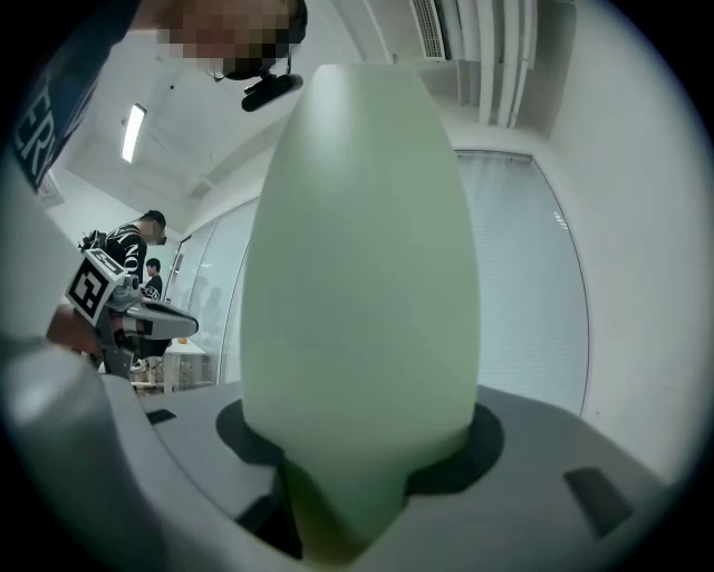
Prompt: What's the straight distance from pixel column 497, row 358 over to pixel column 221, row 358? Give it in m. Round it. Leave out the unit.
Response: 1.68

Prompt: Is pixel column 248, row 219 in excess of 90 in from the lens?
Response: no

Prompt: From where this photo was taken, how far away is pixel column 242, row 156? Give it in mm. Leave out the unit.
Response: 2050

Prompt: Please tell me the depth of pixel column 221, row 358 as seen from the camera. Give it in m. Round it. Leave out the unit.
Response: 1.01

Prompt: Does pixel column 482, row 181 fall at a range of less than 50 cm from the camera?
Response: no

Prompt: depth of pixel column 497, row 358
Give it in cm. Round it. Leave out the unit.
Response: 52

